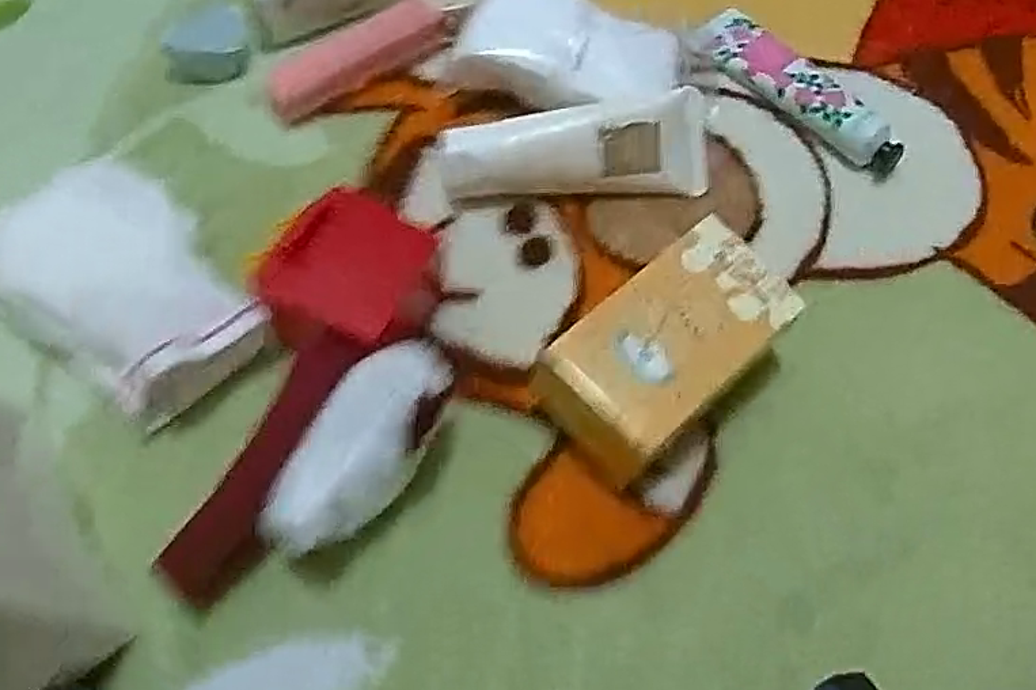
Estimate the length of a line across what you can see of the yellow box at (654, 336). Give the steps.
Real span ~ 4.8 cm
Edge pixels: (612, 293), (720, 404)
Span in the image = sqrt((720 - 612)**2 + (404 - 293)**2) = 155 px
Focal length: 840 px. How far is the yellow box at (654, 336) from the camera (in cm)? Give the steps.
Depth = focal length * real span / span in the image = 840 * 4.8 / 155 = 26.0 cm
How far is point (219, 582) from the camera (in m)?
0.279
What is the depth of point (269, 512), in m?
0.252
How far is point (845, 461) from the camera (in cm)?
28.1
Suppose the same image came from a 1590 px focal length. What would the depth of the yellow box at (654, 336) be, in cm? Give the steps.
Depth = focal length * real span / span in the image = 1590 * 4.8 / 155 = 49.2 cm
